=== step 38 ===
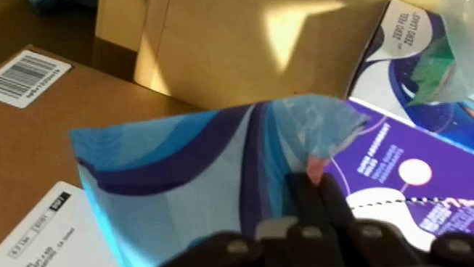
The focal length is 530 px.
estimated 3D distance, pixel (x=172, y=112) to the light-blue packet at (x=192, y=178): 11.9 inches
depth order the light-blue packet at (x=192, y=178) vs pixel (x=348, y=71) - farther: Pixel (x=348, y=71)
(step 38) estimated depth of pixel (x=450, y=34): 13.2 inches
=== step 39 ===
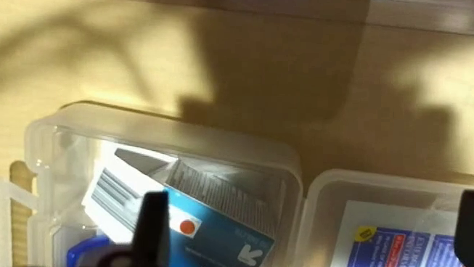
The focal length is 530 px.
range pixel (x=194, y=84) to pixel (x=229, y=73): 1.0 inches
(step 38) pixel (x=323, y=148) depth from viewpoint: 6.7 inches
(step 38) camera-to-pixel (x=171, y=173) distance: 7.0 inches
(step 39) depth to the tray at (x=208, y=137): 13.5 inches
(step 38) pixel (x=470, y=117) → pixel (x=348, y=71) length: 5.5 inches
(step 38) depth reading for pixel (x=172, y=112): 18.6 inches
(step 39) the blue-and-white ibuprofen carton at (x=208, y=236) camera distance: 12.3 inches
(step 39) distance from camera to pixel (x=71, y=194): 13.8 inches
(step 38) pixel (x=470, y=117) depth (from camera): 11.0 inches
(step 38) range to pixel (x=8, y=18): 30.7 inches
